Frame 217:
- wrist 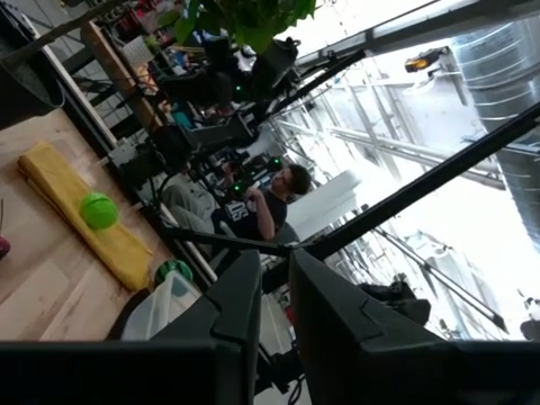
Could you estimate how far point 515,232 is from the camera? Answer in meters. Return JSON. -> {"estimate_m": 3.53}
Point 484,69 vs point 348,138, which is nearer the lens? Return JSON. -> {"estimate": "point 484,69"}
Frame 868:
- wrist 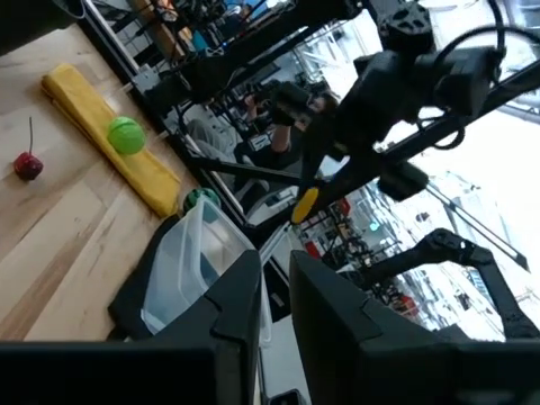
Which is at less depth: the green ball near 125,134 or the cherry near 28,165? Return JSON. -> {"estimate": "cherry"}
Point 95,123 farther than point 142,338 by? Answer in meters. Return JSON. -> {"estimate_m": 0.13}
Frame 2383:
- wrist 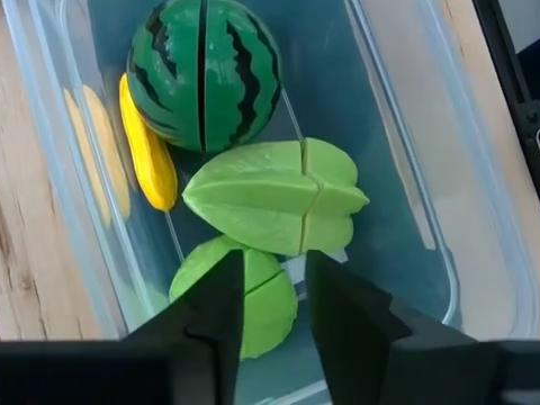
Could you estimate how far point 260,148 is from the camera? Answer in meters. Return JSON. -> {"estimate_m": 0.15}
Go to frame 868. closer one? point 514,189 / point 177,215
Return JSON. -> {"estimate": "point 177,215"}
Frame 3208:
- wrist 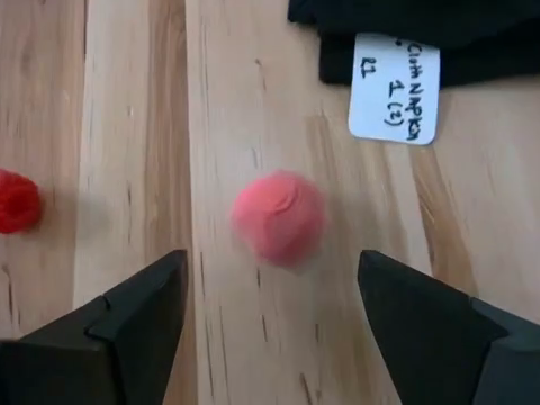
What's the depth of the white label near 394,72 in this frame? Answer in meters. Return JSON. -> {"estimate_m": 0.15}
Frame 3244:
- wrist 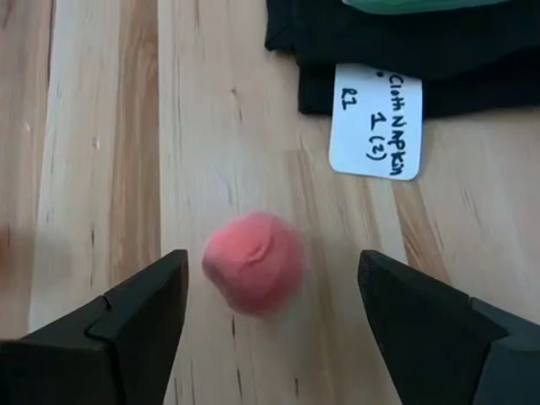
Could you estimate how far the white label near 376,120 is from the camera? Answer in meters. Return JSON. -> {"estimate_m": 0.15}
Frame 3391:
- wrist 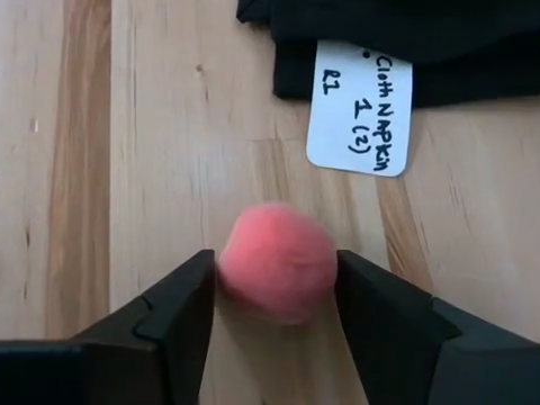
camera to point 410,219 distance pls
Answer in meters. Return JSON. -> {"estimate_m": 0.13}
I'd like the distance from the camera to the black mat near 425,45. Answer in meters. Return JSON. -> {"estimate_m": 0.13}
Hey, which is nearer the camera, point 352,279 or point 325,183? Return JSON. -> {"estimate": "point 352,279"}
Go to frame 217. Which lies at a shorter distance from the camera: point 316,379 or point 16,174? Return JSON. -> {"estimate": "point 316,379"}
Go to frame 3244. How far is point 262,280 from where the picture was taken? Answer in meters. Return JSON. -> {"estimate_m": 0.10}
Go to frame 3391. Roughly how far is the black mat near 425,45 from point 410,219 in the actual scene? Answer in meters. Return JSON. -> {"estimate_m": 0.06}
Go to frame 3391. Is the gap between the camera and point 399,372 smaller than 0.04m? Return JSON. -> {"estimate": false}
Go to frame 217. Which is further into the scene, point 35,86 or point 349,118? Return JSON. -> {"estimate": "point 349,118"}
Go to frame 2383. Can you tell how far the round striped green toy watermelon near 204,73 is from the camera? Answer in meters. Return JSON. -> {"estimate_m": 0.12}
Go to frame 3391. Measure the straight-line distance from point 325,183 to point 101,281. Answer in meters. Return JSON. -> {"estimate_m": 0.08}
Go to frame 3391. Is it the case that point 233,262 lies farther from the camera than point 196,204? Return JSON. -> {"estimate": false}
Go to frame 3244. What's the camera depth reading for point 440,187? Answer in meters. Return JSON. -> {"estimate_m": 0.15}
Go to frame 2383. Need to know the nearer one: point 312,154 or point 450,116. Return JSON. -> {"estimate": "point 312,154"}
